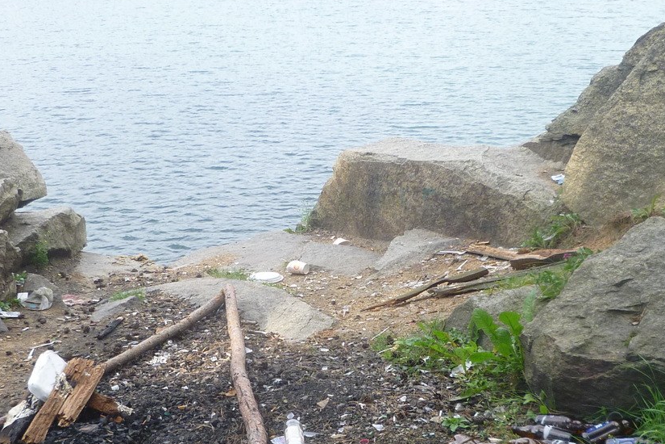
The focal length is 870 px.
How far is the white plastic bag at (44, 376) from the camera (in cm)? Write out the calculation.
Edges: (56, 353), (32, 395)
Actual span ≈ 31.0 cm
Apparent span = √((56 − 32)² + (395 − 353)²) = 48 px
Depth = focal length × actual span / apparent span = 870 × 31.0 / 48 = 561.9 cm
